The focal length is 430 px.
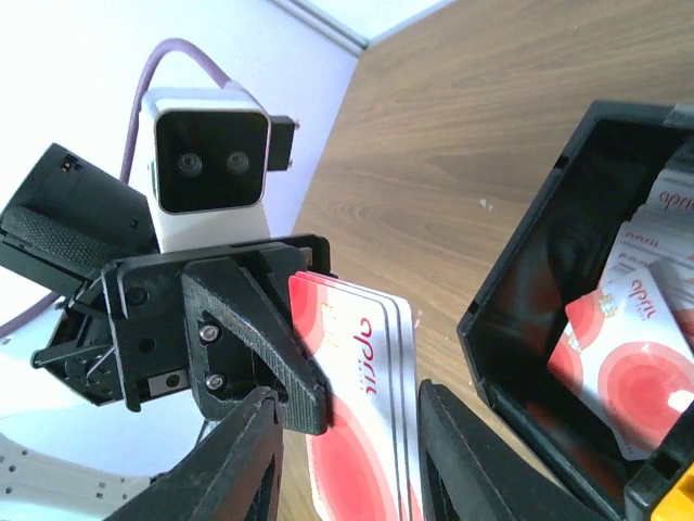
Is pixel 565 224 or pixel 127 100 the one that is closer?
pixel 565 224

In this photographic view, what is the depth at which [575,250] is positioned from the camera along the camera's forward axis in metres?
0.243

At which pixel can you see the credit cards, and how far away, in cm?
(363, 375), 11.0 cm

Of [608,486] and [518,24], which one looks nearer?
[608,486]

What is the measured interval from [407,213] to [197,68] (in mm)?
482

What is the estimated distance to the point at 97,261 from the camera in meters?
0.215

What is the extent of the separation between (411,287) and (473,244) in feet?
0.272

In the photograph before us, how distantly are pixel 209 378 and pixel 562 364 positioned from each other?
0.204 meters

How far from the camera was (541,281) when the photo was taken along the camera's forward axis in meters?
0.244

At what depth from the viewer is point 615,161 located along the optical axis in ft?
0.726

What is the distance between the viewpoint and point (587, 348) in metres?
0.238

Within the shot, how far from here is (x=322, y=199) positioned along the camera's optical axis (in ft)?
2.301

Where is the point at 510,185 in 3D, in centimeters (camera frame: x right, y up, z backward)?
(13.5, 6.4, -35.3)

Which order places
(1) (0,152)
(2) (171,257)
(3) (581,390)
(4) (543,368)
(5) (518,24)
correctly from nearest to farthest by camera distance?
(2) (171,257), (3) (581,390), (4) (543,368), (5) (518,24), (1) (0,152)

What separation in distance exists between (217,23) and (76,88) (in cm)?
24.8

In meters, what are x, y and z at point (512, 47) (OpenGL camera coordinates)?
(0.158, 0.208, -0.406)

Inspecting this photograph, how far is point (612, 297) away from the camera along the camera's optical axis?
0.226 meters

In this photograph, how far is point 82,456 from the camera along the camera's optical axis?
0.771 meters
